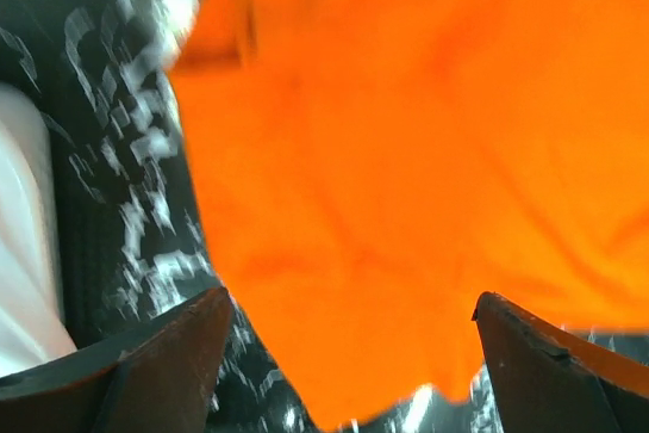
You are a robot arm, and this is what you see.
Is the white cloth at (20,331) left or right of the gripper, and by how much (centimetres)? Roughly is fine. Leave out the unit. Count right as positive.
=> -11
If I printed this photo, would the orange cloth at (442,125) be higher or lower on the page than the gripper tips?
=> higher
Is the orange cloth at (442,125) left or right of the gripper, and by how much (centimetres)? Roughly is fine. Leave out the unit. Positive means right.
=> 5
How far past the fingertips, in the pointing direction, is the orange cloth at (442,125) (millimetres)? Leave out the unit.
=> 133
